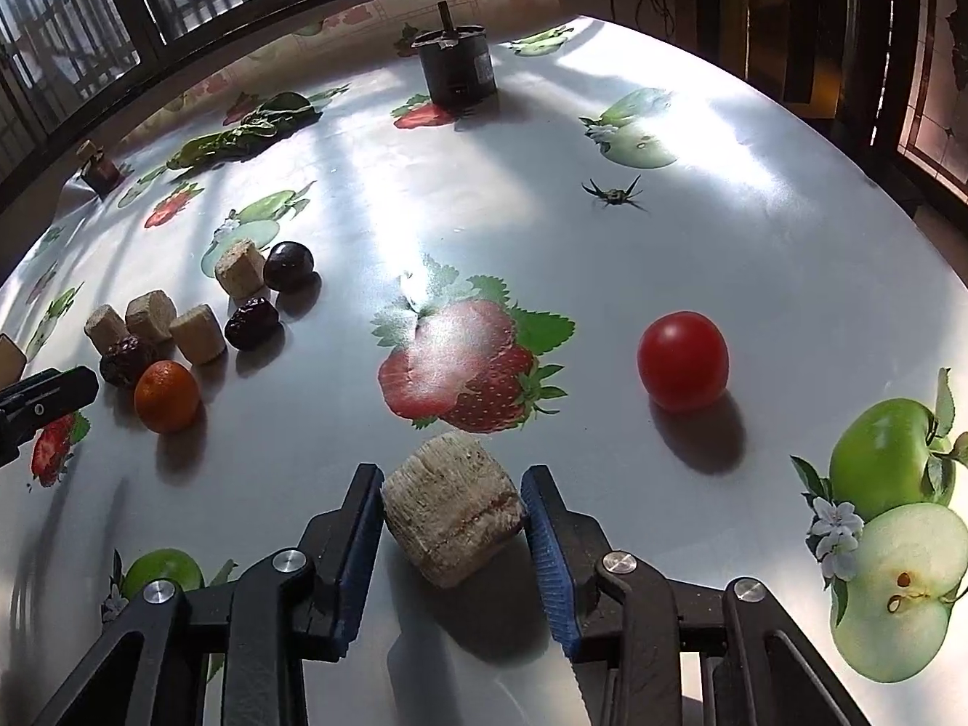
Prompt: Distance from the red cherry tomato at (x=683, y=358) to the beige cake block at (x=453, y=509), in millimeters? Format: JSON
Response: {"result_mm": 76}

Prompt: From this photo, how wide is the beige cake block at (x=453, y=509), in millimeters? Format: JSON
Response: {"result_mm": 32}

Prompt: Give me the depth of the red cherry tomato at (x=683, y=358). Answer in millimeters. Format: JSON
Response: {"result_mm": 115}

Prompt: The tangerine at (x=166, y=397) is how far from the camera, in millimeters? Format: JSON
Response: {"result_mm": 163}

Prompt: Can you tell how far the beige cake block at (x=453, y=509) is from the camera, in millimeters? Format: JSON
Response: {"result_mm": 99}

